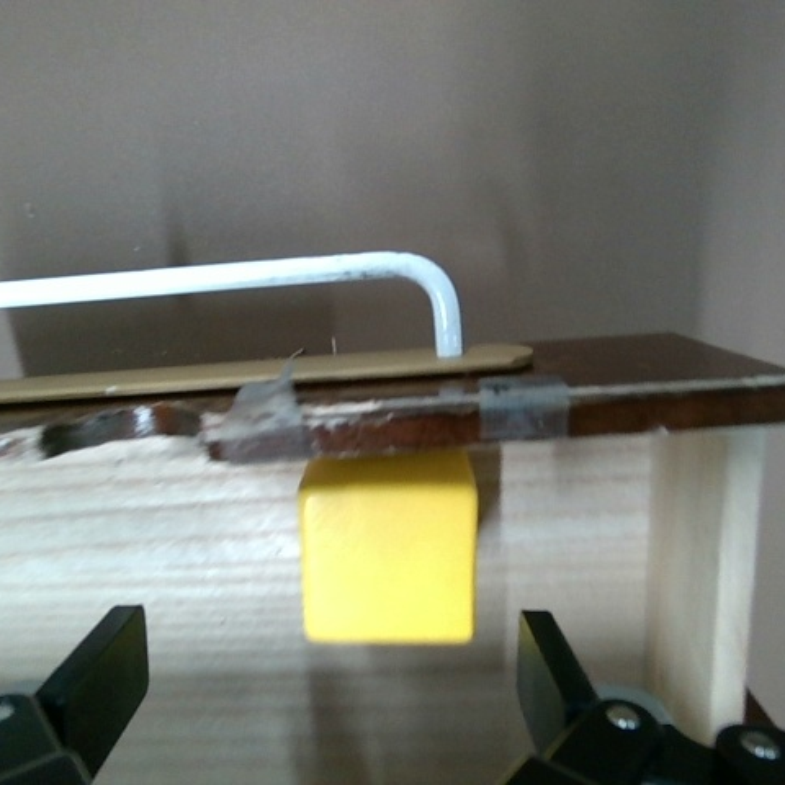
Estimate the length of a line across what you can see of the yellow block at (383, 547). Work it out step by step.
True size: about 5.0 cm
Edge pixels: (303, 547), (475, 547)
Apparent size = 475 - 303 = 172 px
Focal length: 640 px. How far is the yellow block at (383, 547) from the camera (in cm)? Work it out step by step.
Depth = focal length * true size / apparent size = 640 * 5.0 / 172 = 18.6 cm
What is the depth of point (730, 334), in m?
0.33
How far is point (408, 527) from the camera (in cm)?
18.3
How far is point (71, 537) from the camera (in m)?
0.23
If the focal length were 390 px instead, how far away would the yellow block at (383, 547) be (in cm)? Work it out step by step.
Depth = focal length * true size / apparent size = 390 * 5.0 / 172 = 11.3 cm
